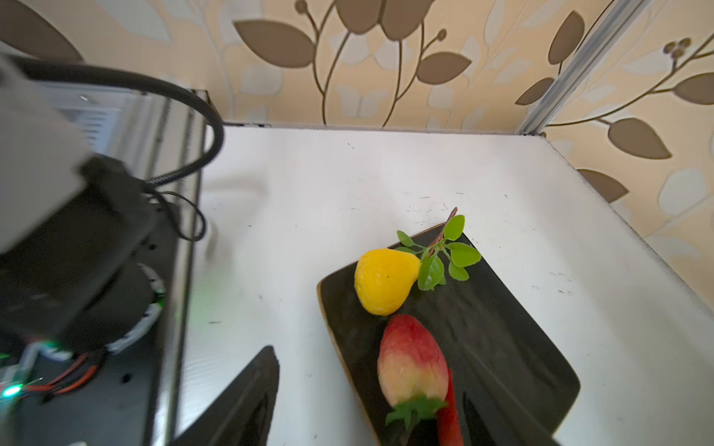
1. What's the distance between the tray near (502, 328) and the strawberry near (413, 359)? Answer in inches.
5.4 inches.
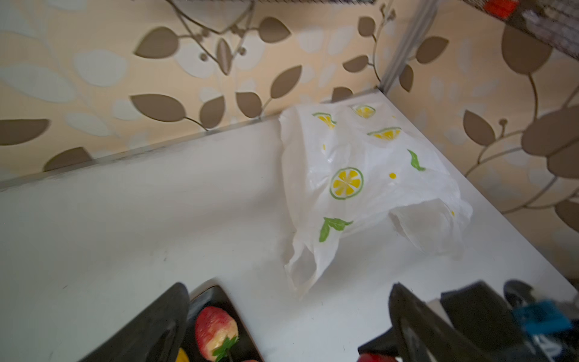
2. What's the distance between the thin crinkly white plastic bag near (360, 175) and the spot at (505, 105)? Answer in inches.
19.5 inches.
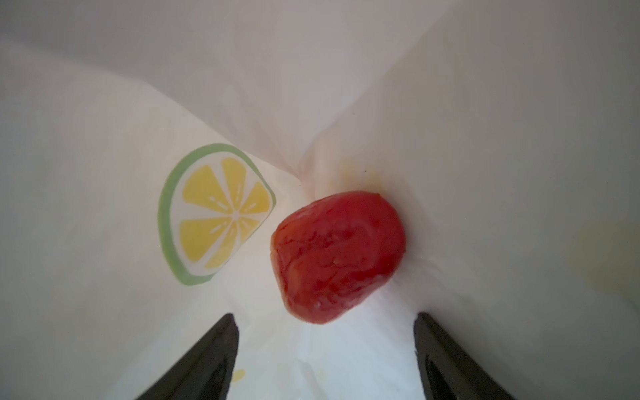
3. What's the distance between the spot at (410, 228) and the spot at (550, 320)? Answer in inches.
1.8 inches.
